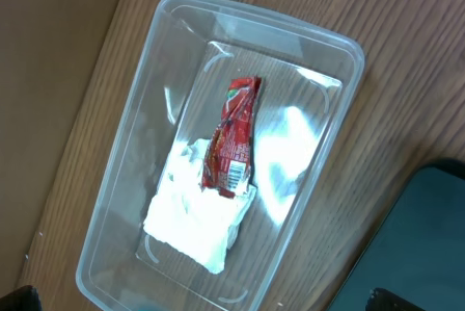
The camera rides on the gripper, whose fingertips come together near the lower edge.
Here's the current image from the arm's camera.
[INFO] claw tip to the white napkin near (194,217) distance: 30.8 cm
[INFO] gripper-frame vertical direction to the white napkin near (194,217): down
